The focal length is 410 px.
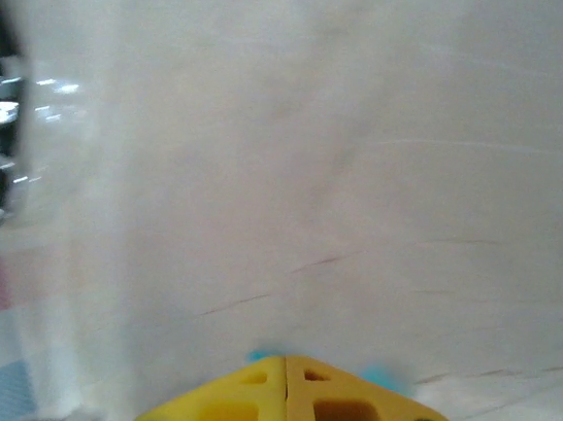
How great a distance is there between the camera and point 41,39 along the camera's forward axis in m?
0.322

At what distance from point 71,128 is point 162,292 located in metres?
0.155

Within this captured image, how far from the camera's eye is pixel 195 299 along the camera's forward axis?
0.225 m

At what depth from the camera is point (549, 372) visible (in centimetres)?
10.7

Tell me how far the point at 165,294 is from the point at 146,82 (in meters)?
0.125

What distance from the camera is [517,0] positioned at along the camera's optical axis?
101 millimetres

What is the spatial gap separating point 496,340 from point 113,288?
0.268 metres

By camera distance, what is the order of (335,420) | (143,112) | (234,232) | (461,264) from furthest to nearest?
(143,112), (234,232), (461,264), (335,420)

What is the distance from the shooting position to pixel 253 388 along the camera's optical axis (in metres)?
0.074

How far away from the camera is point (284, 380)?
76 mm

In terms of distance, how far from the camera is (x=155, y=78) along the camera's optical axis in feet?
0.718

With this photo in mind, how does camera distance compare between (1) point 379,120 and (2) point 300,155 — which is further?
(2) point 300,155

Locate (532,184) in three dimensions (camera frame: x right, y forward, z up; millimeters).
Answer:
(65, 104, 7)

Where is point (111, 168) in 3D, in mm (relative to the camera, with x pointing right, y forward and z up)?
(-114, 273, 28)

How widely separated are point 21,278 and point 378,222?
1.718ft

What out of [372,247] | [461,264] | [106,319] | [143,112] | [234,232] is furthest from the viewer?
[106,319]

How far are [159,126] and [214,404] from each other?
0.181 meters

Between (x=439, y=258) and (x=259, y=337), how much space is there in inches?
3.95

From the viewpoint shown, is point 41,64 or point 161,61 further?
point 41,64

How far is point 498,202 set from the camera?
0.110 m

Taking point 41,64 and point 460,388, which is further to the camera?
point 41,64

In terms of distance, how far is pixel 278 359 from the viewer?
87mm

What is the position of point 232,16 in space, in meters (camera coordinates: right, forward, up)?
(-0.020, 0.171, 0.080)
